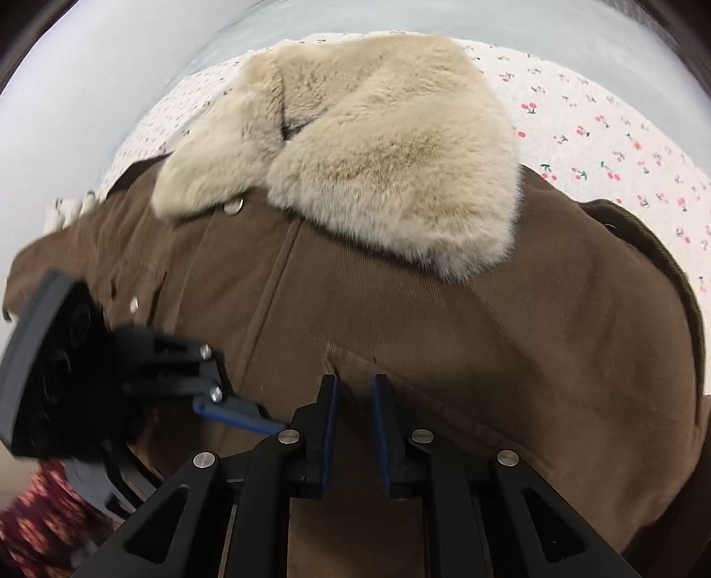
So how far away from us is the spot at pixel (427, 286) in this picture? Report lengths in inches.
5.1
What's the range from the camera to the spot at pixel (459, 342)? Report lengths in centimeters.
11.7
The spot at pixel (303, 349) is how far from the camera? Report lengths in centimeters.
14.0
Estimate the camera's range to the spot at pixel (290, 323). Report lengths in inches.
5.7
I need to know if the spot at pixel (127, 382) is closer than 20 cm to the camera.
yes
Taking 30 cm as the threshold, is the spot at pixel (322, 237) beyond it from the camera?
no
